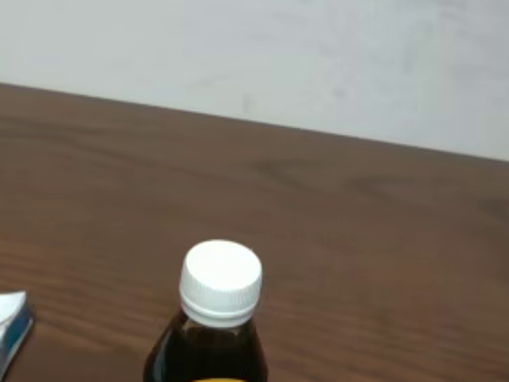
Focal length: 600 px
Does the white cap located at (222, 264) measure less than 4.5 cm from side to side? Write 1 for yes and 0 for no.
1
How far is the bottle located at (205, 373) from where the picture was taken, in cm?
Roughly 23.2 cm
